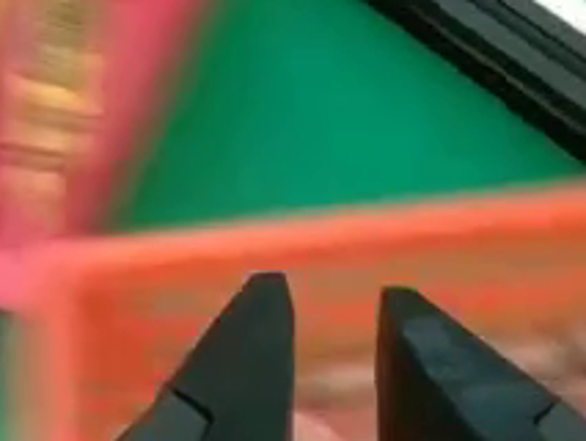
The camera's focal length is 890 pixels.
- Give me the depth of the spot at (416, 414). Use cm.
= 8.8
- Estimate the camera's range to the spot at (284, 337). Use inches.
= 3.5
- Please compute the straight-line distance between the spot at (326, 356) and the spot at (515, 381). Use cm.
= 11.5
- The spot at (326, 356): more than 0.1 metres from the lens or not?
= Yes.
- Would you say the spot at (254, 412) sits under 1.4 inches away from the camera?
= No.
